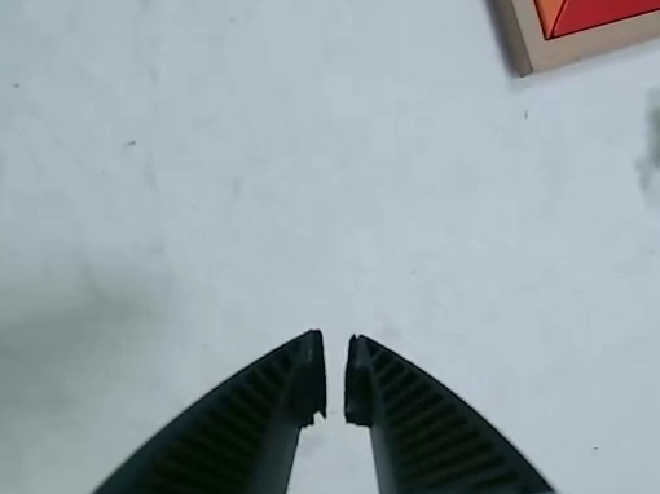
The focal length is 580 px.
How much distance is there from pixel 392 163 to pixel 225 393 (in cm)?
12.1

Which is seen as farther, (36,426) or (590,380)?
(590,380)

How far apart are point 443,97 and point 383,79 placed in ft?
0.081

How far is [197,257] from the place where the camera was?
184 mm

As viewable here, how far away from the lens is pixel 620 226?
0.793ft

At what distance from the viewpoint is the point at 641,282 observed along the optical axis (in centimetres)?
24.4

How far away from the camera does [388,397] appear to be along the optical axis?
0.108 metres

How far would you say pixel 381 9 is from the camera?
209 millimetres

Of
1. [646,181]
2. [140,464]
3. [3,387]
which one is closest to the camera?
[140,464]

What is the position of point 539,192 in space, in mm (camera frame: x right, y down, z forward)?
(83, -22, 229)

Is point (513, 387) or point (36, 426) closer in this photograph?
point (36, 426)

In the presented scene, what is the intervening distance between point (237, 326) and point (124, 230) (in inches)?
1.74

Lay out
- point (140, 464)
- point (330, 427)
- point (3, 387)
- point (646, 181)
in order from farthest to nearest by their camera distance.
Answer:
point (646, 181) > point (330, 427) > point (3, 387) > point (140, 464)

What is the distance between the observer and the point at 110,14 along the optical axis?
0.180 m

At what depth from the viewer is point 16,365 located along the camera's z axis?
16.6cm

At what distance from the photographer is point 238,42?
19.2cm

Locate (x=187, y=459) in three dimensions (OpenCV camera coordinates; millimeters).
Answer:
(-22, 33, 92)

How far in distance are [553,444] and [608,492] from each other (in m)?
0.036

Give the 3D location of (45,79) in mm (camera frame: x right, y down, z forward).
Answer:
(-81, -48, 173)

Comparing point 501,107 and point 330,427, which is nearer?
point 330,427

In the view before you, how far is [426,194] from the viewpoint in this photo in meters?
0.212

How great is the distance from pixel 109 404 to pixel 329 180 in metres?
0.097

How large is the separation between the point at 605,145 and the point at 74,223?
20.4cm
